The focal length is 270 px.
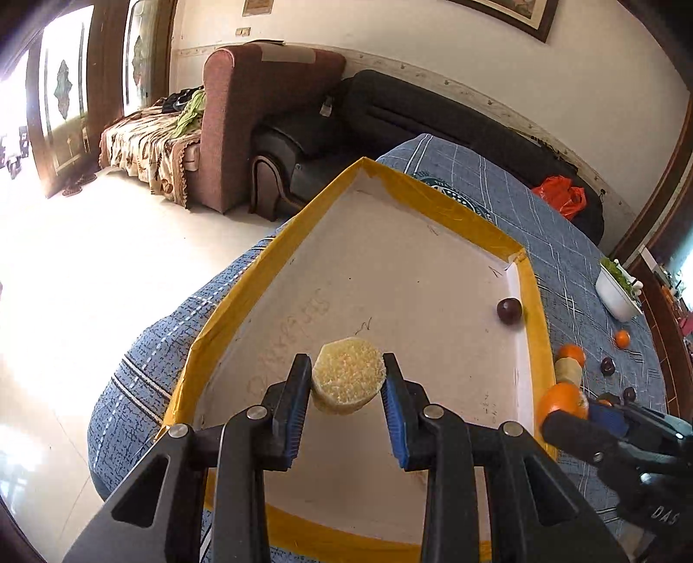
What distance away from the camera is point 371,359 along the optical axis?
103 mm

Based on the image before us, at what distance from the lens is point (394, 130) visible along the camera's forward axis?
1.27 meters

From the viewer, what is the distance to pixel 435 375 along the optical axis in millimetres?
176

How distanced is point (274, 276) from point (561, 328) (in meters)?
0.34

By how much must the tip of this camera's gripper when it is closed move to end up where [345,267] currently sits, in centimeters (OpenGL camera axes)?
(0.0, 5.4, -8.2)

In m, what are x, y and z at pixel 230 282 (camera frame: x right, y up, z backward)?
(-0.084, 0.006, -0.182)

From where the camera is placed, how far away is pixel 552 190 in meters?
0.87

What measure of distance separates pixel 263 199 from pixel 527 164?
149.2 cm

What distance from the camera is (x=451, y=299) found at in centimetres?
23.0

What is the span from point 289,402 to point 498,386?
0.595ft

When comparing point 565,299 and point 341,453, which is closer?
point 341,453

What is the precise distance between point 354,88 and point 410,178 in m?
1.43

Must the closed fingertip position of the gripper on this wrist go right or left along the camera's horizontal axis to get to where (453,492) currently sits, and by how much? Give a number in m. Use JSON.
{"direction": "right", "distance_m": 0.025}

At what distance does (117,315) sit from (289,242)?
1168 millimetres

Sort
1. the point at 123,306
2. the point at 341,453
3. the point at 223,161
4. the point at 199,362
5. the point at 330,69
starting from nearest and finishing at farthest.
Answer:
the point at 199,362
the point at 341,453
the point at 123,306
the point at 223,161
the point at 330,69

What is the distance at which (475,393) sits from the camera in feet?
0.57

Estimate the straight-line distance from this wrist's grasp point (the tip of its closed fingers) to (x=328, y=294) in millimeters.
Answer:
70

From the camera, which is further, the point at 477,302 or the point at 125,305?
the point at 125,305

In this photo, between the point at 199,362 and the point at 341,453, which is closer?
the point at 199,362

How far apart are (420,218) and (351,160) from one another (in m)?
1.09

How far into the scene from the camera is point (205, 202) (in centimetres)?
128.3

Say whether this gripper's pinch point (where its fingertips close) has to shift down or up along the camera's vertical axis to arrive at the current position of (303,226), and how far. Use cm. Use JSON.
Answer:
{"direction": "up", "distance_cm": 8.3}

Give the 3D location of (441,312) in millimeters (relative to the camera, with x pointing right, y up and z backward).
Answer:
(81, -18, -215)

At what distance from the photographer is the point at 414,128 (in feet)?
4.12

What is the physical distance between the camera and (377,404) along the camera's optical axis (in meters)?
0.15

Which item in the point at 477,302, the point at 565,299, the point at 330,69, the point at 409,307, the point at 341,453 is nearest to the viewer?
the point at 341,453

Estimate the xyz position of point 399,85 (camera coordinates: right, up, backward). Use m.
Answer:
(0.315, 1.213, -1.199)
